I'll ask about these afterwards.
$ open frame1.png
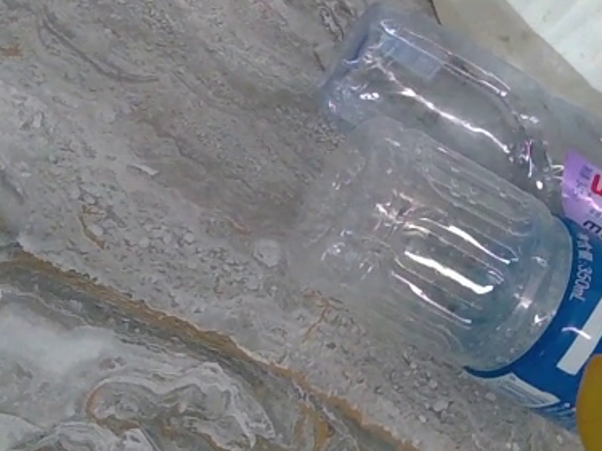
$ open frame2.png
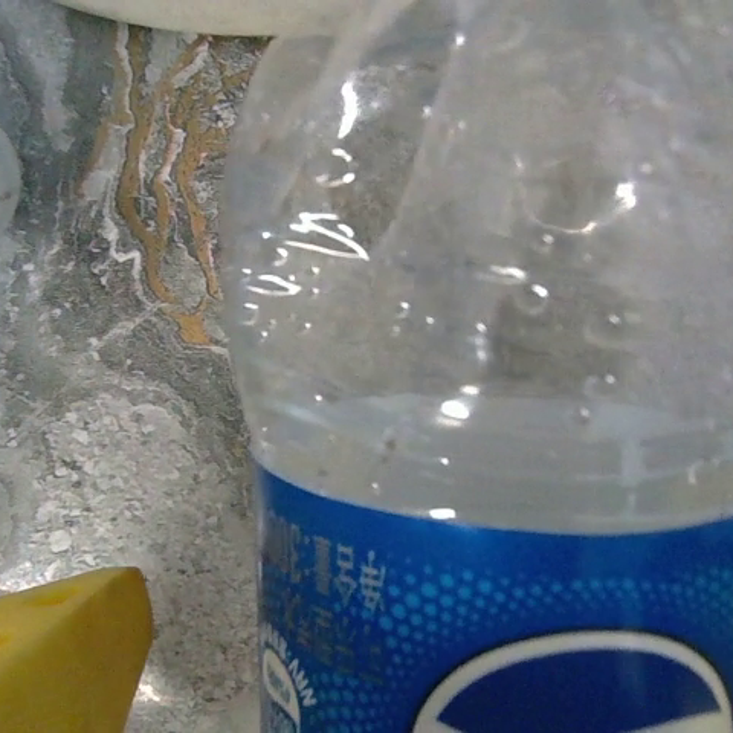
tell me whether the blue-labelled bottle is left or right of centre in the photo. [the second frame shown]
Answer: right
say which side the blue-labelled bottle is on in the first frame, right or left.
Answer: right
